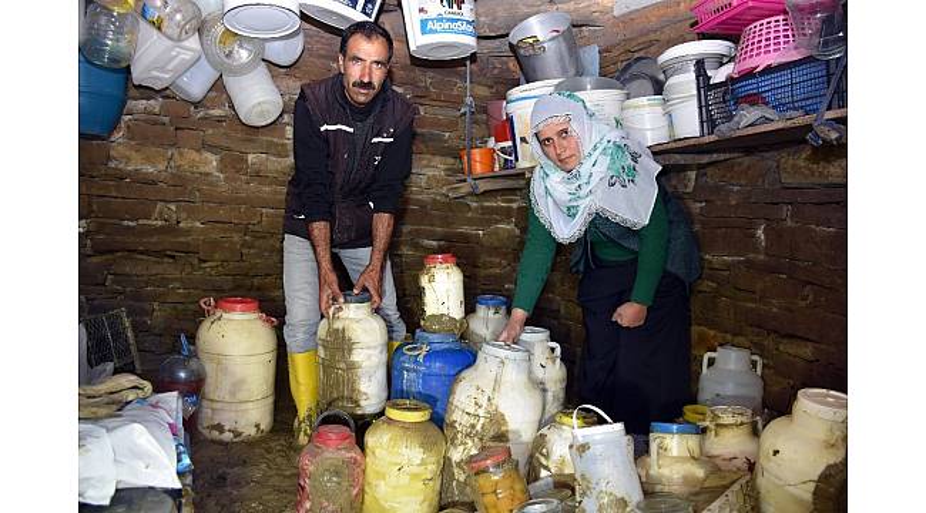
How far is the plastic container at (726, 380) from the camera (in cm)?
323.0
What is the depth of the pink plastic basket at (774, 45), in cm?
265.6
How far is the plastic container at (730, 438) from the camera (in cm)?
237.9
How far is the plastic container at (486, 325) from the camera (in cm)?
383.2
